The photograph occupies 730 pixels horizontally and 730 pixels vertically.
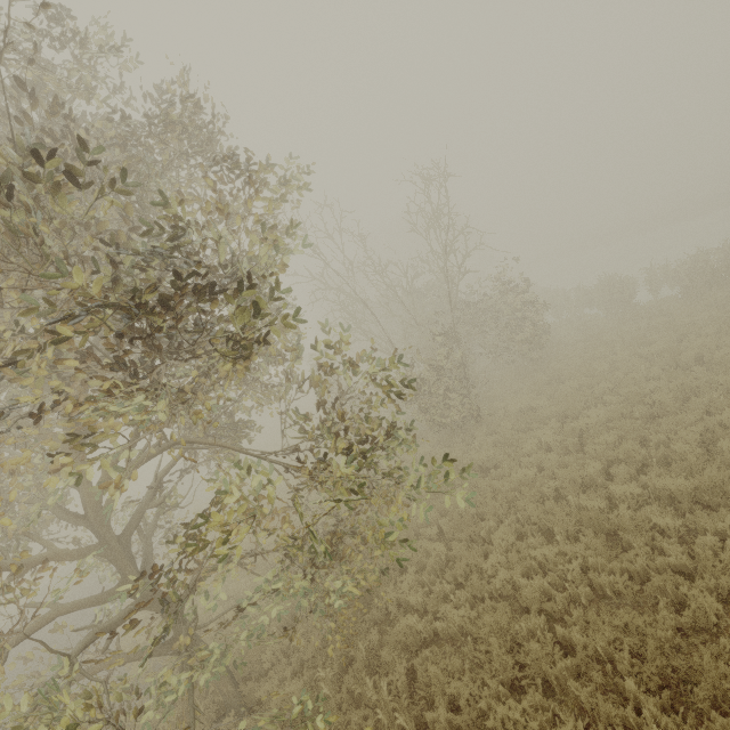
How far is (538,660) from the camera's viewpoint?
18.7 ft

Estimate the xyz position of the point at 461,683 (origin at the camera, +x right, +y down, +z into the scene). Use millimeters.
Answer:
(1546, 5114, 5855)

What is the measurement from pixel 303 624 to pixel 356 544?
312 cm

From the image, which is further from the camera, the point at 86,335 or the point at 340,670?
the point at 340,670

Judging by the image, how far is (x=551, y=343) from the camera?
19422 millimetres

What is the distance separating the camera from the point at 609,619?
226 inches

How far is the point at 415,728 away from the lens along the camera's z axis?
5.85 m

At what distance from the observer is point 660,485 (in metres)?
7.55

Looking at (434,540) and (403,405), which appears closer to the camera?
(434,540)

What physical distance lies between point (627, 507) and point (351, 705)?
6895 millimetres

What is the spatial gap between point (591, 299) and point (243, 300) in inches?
994

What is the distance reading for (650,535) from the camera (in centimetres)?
680

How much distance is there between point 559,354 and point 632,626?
1312cm

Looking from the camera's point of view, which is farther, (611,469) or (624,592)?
(611,469)

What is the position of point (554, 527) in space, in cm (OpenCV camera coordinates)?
(416, 356, 799)

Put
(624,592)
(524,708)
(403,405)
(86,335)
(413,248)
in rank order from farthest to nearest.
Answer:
(413,248) → (403,405) → (624,592) → (524,708) → (86,335)

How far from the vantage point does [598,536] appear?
7438 mm

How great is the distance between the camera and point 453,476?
4.29 m

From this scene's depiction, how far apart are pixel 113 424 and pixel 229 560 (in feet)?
15.3

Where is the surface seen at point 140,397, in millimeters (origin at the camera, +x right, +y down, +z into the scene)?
(-1978, 287, 3221)

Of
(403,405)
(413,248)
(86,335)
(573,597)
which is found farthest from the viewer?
(413,248)

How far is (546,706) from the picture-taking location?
529cm
